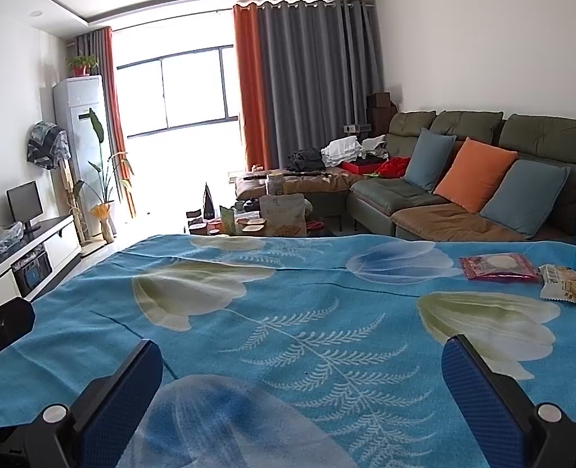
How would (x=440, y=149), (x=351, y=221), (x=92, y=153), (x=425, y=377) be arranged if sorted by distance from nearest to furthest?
(x=425, y=377) < (x=440, y=149) < (x=351, y=221) < (x=92, y=153)

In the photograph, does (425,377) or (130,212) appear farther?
(130,212)

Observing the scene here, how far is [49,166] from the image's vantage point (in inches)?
102.68

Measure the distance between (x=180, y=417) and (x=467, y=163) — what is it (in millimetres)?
1888

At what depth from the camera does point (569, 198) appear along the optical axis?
1.09 m

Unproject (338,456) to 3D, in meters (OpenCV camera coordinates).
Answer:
(0.026, 0.116, 0.152)

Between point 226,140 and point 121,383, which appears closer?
point 121,383

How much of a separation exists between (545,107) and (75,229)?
360.3cm

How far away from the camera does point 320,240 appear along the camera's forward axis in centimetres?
45.2

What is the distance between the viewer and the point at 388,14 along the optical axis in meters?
3.07

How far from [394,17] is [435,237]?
2.85m

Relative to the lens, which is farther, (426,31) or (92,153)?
(92,153)

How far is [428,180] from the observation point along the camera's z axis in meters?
2.02

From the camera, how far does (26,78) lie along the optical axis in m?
2.27

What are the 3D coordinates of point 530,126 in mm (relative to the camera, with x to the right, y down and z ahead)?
(1260, -579, 1426)

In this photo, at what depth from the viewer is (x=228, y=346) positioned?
25.4cm

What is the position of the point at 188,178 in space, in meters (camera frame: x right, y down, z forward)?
(-1.169, -0.655, 3.926)

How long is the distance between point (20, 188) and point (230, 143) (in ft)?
7.83

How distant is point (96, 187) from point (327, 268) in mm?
3358

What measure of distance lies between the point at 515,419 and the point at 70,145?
3.63 m

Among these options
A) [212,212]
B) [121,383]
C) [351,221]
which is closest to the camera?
[121,383]

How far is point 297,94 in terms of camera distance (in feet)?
11.60

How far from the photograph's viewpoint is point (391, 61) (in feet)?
10.79
